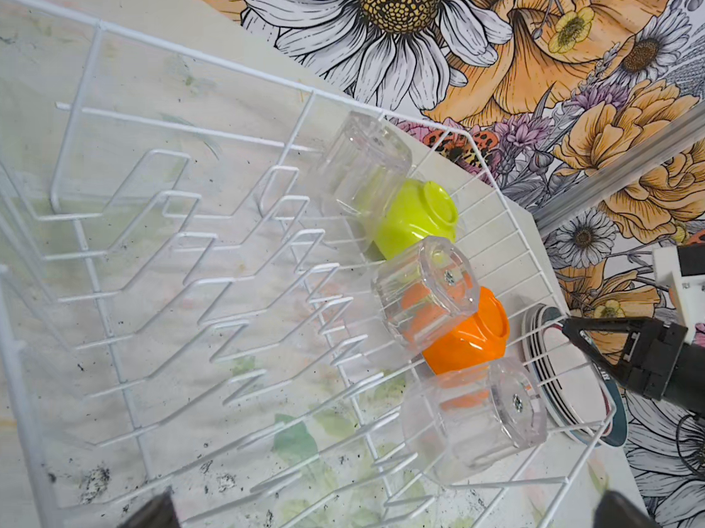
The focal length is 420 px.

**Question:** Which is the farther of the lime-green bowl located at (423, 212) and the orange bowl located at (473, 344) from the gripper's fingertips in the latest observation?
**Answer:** lime-green bowl

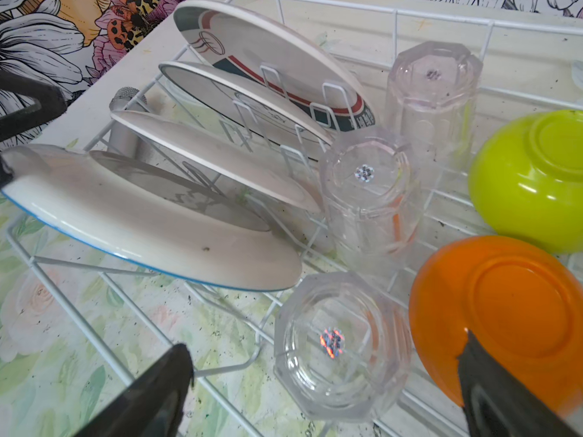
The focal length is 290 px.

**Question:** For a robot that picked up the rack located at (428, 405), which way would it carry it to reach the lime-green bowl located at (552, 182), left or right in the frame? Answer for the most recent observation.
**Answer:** right

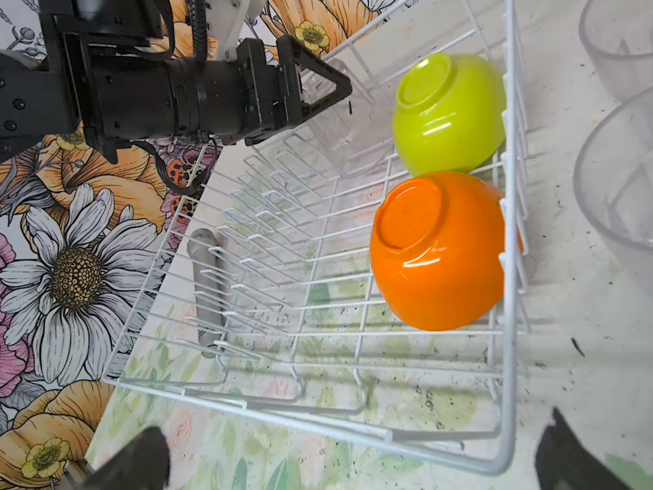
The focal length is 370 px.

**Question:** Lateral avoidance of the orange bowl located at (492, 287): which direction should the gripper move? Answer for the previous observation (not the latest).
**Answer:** left

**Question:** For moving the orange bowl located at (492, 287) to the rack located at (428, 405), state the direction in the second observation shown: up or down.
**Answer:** down

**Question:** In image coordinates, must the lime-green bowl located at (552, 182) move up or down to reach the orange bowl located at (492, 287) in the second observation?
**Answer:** down

